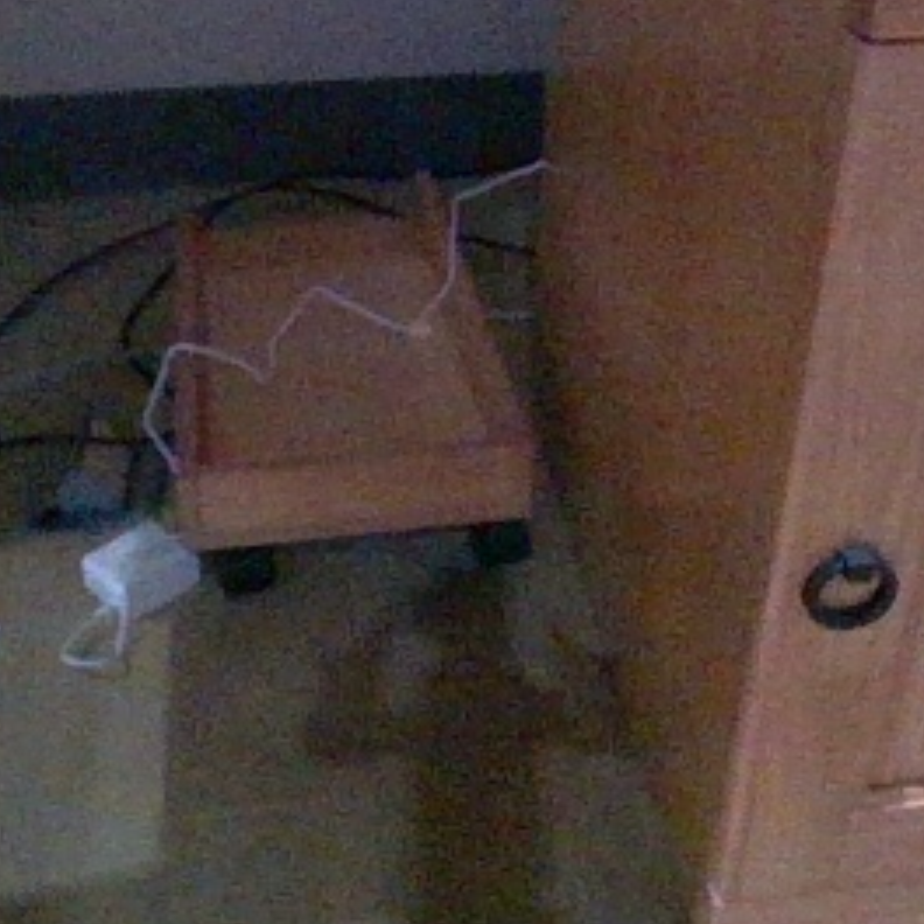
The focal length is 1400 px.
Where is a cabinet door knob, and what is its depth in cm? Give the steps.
Position in the image: (852, 589)
Edge pixels: (810, 615), (888, 563)
Apparent span = sqrt((888 - 810)^2 + (615 - 563)^2) = 94 px
Actual span: about 4.0 cm
Distance = focal length * actual span / apparent span = 1400 * 4.0 / 94 = 59.6 cm
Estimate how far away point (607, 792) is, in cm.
85.9
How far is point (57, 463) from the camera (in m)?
1.15
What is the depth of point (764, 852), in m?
0.68
